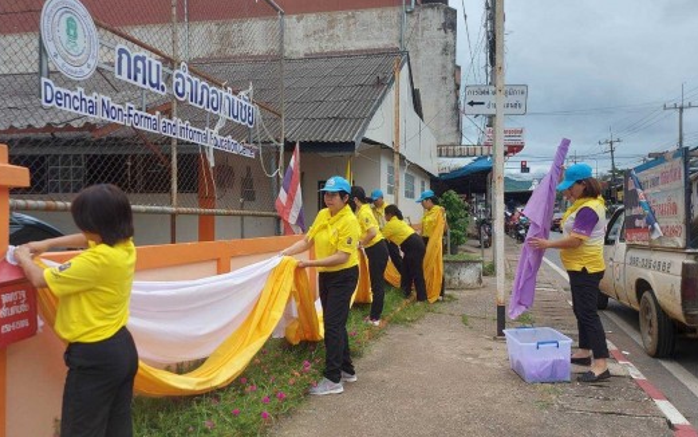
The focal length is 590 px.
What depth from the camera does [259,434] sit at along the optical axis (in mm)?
3803

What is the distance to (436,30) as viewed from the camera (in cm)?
2328

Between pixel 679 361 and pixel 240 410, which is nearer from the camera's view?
pixel 240 410

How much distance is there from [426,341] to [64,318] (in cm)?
493

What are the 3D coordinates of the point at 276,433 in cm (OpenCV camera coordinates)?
(-49, 145, 395)

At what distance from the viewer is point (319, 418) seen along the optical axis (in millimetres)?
4244

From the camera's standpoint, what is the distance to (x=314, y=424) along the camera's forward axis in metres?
4.14

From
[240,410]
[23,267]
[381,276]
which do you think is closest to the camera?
[23,267]

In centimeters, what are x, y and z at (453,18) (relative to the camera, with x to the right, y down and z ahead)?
(414, -793, 2345)

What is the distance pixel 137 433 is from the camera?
346 cm

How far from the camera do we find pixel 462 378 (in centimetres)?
534

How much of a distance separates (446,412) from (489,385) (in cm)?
85

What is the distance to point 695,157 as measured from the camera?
594 centimetres

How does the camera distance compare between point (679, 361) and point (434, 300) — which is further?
point (434, 300)

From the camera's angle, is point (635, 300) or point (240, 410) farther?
point (635, 300)

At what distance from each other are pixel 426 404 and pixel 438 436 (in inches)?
24.9

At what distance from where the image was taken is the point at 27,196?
334 inches

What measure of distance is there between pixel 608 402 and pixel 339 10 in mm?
20733

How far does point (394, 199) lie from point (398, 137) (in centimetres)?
146

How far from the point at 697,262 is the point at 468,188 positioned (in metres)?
24.5

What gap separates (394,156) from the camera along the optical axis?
13.8m

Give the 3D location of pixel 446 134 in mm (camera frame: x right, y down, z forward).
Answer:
(4191, -3592, 25389)

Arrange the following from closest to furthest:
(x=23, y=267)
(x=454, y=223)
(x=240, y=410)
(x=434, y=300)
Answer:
1. (x=23, y=267)
2. (x=240, y=410)
3. (x=434, y=300)
4. (x=454, y=223)
